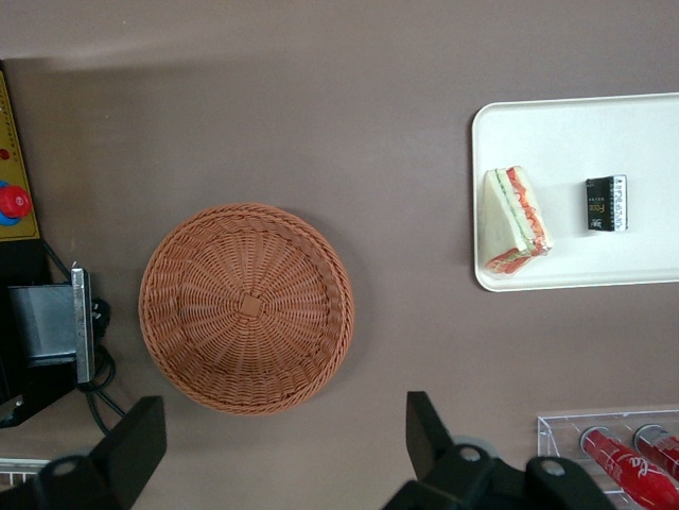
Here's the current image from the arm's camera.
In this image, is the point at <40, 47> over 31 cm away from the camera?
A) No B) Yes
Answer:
B)
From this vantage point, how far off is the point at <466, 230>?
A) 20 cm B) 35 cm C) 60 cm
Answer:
C)
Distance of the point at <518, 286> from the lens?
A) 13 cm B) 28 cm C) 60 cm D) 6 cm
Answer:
C)
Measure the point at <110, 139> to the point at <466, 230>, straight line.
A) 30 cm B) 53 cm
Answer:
B)
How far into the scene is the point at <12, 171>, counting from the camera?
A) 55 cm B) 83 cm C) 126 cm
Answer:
A)
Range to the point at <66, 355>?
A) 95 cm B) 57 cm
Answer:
B)
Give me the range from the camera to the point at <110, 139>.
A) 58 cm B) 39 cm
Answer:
A)
